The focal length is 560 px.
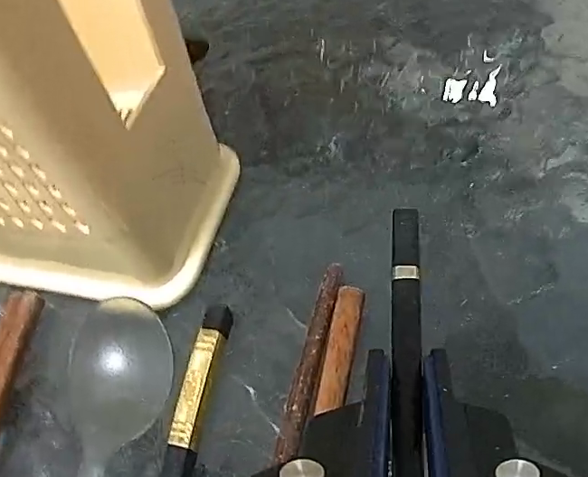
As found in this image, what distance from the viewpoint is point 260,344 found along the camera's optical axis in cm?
15.3

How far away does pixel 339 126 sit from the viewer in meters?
0.196

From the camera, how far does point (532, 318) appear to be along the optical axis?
136mm

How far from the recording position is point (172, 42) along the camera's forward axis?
0.470ft

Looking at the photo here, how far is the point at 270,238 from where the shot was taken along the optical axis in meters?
0.173

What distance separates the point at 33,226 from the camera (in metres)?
0.150

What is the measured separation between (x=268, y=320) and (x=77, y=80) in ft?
0.272

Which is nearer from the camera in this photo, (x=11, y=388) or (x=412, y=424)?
(x=412, y=424)

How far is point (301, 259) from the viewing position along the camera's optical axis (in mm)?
166

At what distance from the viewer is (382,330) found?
146 millimetres

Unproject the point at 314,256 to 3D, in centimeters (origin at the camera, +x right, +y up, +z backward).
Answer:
(0.6, -0.5, -16.6)

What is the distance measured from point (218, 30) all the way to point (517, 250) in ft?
0.595

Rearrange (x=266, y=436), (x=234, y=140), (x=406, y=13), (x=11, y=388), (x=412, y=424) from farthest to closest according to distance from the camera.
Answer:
(x=406, y=13) → (x=234, y=140) → (x=11, y=388) → (x=266, y=436) → (x=412, y=424)

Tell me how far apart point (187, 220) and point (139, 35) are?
0.057m

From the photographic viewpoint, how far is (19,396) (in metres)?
0.161

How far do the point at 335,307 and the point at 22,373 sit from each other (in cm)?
10.8

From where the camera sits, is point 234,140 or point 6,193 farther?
point 234,140

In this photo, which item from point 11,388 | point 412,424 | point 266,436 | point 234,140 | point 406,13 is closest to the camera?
point 412,424

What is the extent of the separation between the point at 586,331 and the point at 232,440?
3.83 inches

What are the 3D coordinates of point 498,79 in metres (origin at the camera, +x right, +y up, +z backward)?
(0.076, 0.060, -0.193)

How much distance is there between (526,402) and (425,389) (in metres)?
0.039

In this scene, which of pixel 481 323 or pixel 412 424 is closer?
pixel 412 424

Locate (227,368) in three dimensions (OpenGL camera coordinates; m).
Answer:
(-0.019, -0.036, -0.151)
